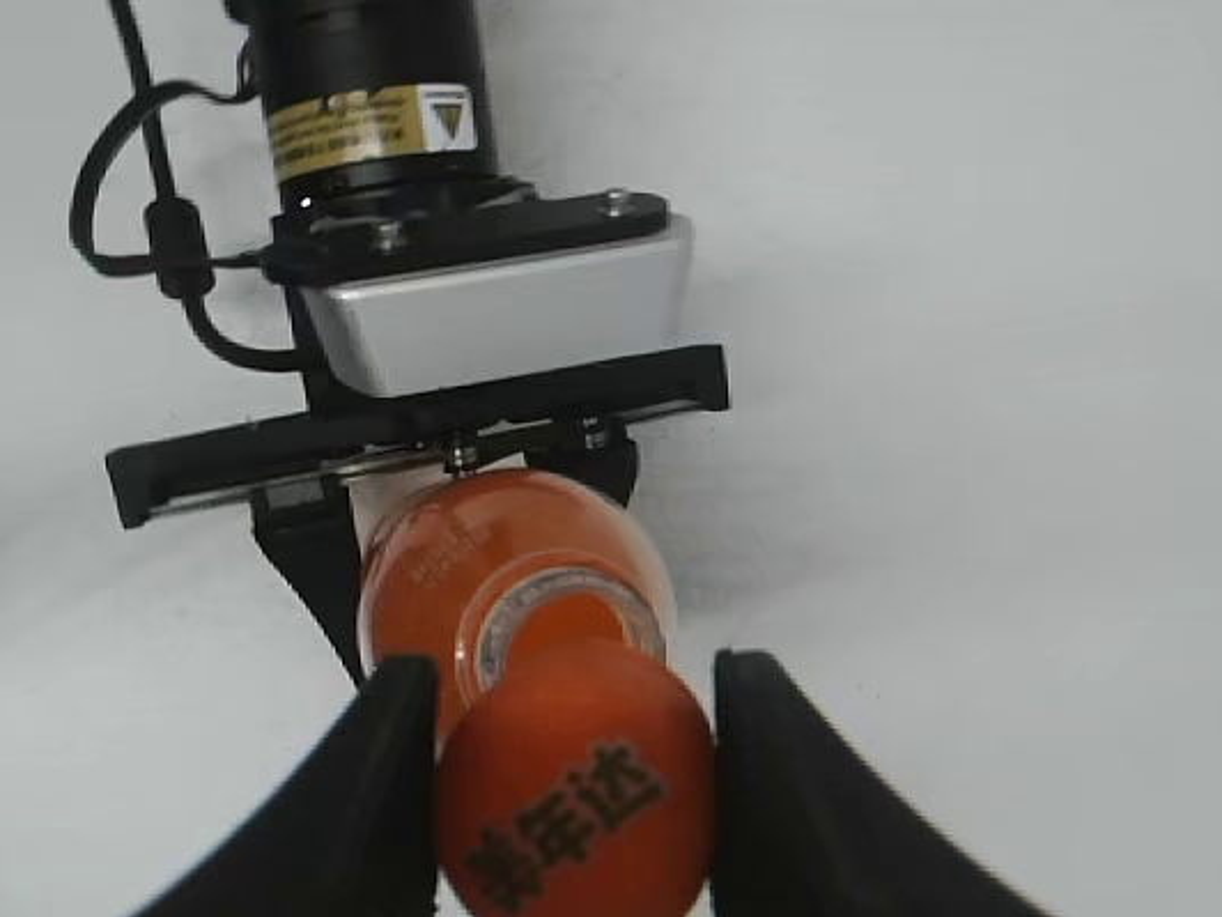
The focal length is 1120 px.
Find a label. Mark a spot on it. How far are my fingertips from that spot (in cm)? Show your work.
Where the fingertips would meet: at (580, 745), depth ≈ 12.1 cm
Label: at (347, 127), depth ≈ 26.3 cm
Ahead = object depth - fingertip depth = 26.3 - 12.1 = 14.2 cm
Right of the fingertips ≈ -5.5 cm
Down from the fingertips ≈ -11.4 cm
Straight-line distance = √(ahead² + right² + down²) = √(14.2² + (-5.5)² + (-11.4)²) = 19.0 cm
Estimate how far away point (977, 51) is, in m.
0.428
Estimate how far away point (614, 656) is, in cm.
11.6
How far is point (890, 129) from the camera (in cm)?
42.1
